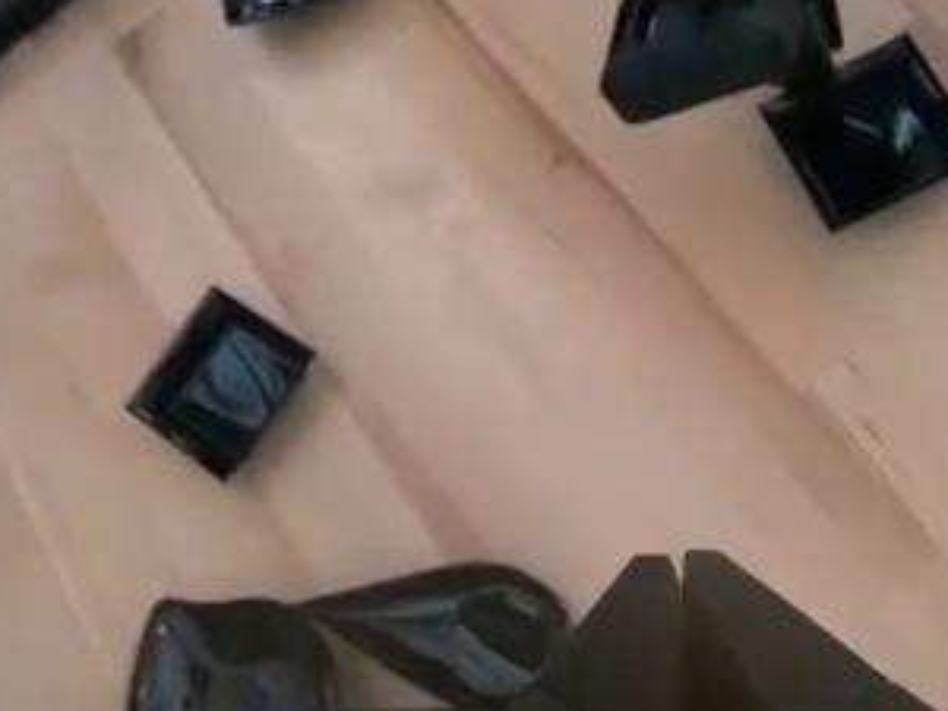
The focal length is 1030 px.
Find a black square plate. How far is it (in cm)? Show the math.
Position in the image: (876, 143)
Opposite edges: (797, 170), (947, 95)
Size in the image = √((947 − 797)² + (170 − 95)²) = 168 px
True size ≈ 6.1 cm
Depth = focal length × true size ÷ size in the image = 1030 × 6.1 ÷ 168 = 37.4 cm
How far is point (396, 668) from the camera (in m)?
0.35
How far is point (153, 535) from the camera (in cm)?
41.4
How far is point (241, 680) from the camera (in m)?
0.36
